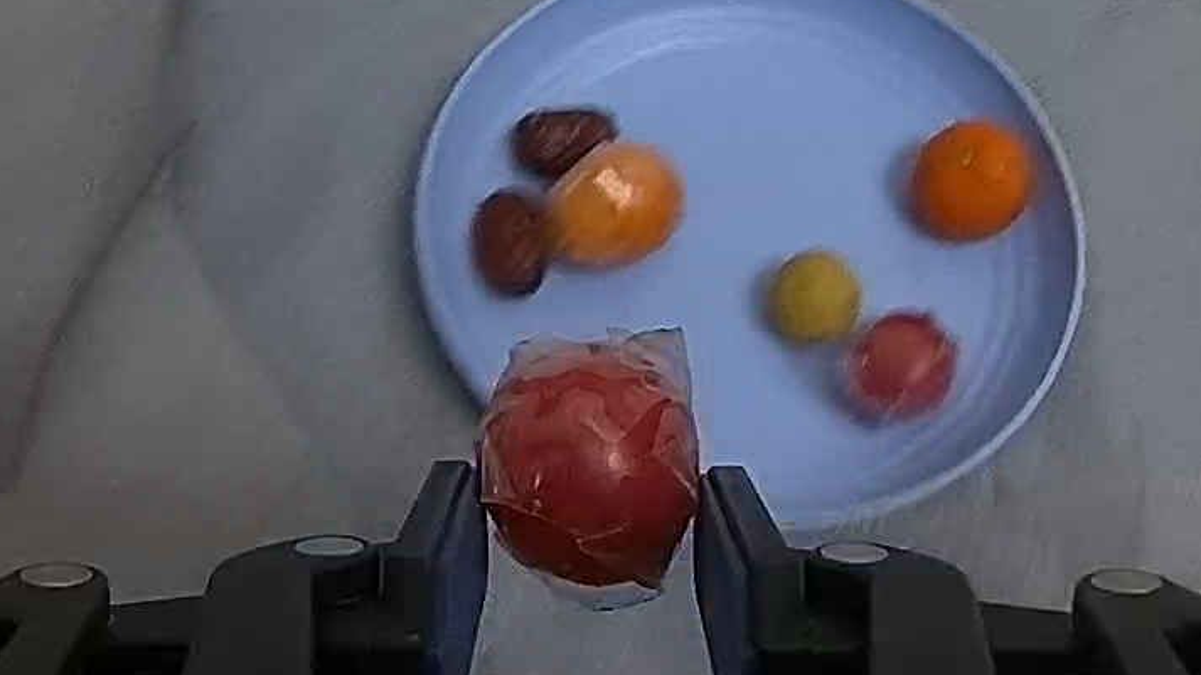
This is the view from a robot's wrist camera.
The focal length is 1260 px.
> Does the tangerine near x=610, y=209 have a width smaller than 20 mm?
Nope
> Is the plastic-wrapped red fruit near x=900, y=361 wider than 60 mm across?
Nope
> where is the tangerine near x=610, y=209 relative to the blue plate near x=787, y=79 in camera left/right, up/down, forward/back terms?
Left by 58 mm / down by 42 mm / back by 50 mm
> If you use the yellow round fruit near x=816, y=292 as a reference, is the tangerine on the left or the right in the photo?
Left
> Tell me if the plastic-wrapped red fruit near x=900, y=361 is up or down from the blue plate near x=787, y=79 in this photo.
Down
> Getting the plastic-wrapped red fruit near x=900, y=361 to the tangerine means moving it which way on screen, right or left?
Left
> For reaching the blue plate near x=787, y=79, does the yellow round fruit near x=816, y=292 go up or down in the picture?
Up
